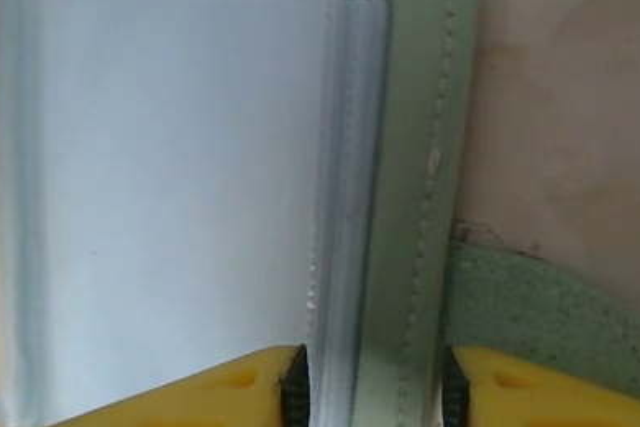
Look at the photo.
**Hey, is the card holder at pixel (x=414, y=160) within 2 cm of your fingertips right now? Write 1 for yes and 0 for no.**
0

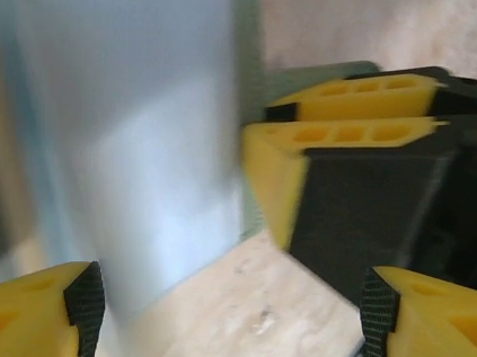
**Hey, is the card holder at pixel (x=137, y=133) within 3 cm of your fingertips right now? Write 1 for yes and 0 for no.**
0

